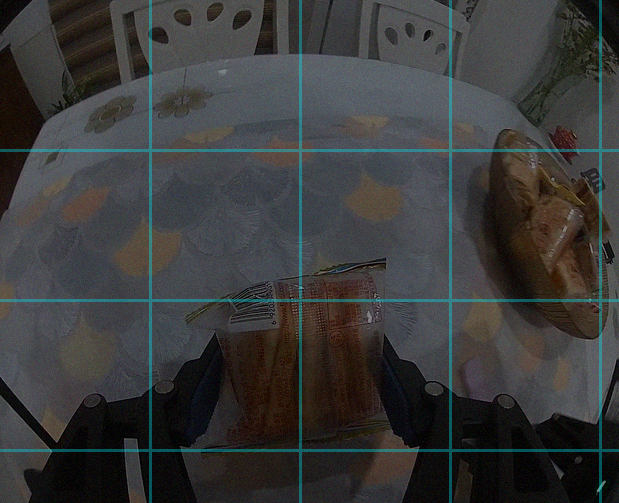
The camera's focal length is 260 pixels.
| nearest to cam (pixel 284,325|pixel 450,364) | Pixel 284,325 |
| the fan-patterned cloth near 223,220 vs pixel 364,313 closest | Pixel 364,313 |
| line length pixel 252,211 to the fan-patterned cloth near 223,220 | 2.3cm |
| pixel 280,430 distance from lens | 8.7cm |
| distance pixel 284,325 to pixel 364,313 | 3.2cm |
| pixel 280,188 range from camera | 20.7cm |
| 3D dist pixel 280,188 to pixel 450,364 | 19.6cm |
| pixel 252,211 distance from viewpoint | 19.6cm |
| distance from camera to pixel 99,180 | 19.1cm |
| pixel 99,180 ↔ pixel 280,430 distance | 26.4cm |
